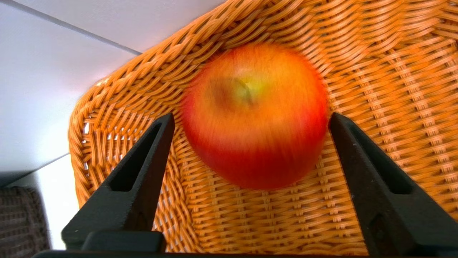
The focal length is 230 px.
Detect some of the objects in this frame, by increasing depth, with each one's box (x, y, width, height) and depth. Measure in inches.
orange wicker basket: [69, 0, 389, 255]; 6.1 in
dark brown wicker basket: [0, 187, 49, 71]; 12.3 in

